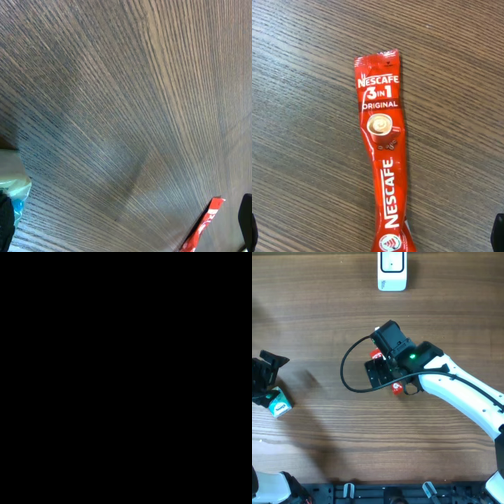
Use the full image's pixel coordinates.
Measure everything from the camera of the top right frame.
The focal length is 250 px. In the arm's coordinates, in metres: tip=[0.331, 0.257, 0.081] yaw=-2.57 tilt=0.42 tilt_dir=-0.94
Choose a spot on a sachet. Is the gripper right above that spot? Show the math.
Sachet: pixel (382, 163)
Going straight down, the gripper lands at: (377, 185)
Error right in the picture ≈ 0.003 m
Error up in the picture ≈ 0.014 m
Picture right, in the arm's axes = (cos(yaw), sin(yaw)) = (cos(-2.57), sin(-2.57)) = (-0.841, -0.541)
Picture up, in the arm's axes = (-sin(yaw), cos(yaw)) = (0.541, -0.841)
Move = error right × picture right + error up × picture up = 0.003 × (-0.841, -0.541) + 0.014 × (0.541, -0.841) = (0.005, -0.013) m
Goal = tip + move = (0.331, 0.257) + (0.005, -0.013) = (0.336, 0.244) m
Distance to move = √(0.005² + (-0.013)²) = 0.014 m
Lined up (within 0.02 m)? 0.014 < 0.02, so yes
